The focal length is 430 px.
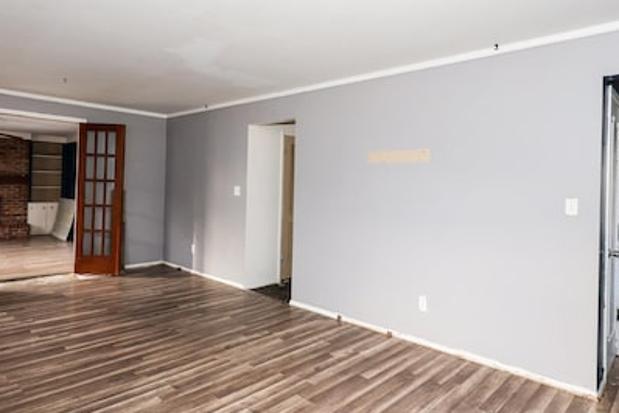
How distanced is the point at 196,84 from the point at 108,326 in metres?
2.62

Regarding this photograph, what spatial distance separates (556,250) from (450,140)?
1.17 metres

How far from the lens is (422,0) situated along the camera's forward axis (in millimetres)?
2382

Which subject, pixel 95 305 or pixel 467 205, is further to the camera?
pixel 95 305

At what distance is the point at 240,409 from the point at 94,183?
16.4 feet

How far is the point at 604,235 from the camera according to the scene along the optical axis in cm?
278

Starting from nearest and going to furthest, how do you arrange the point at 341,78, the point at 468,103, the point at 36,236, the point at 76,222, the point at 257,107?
the point at 468,103 < the point at 341,78 < the point at 257,107 < the point at 76,222 < the point at 36,236

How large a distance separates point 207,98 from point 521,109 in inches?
153

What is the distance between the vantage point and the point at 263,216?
5686 millimetres

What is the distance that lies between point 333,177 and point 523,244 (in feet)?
6.60

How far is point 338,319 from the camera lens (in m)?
4.42

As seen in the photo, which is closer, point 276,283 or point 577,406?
point 577,406

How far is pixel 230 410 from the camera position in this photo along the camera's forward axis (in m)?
2.70

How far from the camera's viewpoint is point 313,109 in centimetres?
461

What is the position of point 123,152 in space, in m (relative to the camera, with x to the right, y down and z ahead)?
(-2.70, -0.81, 6.46)

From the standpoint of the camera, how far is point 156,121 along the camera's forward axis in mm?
6950

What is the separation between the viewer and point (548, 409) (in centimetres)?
264

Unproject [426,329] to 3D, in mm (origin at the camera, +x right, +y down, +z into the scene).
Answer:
(1035, 1062, 3690)

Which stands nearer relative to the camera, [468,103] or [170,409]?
[170,409]

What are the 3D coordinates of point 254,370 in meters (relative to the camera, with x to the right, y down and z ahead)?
(-0.39, 1.20, 3.26)

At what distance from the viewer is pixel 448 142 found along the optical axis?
3.46 meters

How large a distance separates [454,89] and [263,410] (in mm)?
2764

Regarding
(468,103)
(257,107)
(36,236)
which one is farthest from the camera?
(36,236)
